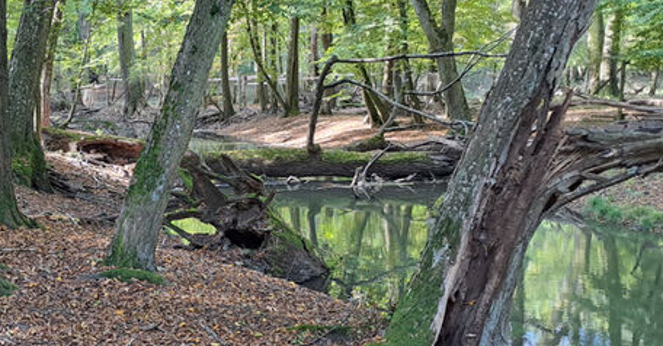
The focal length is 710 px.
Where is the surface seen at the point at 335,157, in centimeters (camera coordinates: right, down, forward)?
(7, -38, 1783)

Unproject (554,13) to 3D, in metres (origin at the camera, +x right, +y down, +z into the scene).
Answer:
(1.31, -0.94, 4.32)

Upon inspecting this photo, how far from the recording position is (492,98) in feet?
15.0

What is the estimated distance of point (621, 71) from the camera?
26383mm

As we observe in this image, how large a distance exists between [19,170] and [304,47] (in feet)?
91.6

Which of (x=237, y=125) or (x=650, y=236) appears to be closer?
(x=650, y=236)

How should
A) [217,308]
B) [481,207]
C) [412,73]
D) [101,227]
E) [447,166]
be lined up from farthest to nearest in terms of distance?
[412,73]
[447,166]
[101,227]
[217,308]
[481,207]

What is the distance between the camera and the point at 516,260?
461 cm

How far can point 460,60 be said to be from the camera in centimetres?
2703

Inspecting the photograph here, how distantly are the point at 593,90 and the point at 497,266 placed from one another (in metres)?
19.0

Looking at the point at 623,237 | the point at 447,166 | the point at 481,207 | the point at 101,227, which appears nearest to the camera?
the point at 481,207

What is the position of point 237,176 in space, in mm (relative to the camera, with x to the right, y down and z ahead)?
(-1324, 51, 9860)

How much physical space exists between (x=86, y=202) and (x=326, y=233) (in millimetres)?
4420

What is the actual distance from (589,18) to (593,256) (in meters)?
8.93

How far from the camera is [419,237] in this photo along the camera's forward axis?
1280 centimetres

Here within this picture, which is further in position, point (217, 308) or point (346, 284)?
point (346, 284)

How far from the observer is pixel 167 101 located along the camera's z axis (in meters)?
6.00

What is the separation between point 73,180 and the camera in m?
12.3

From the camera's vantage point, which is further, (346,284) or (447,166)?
(447,166)

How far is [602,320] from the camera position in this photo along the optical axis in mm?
9147

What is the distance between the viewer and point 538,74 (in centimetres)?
440

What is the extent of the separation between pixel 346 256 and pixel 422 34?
1242 cm

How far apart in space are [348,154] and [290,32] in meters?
10.6
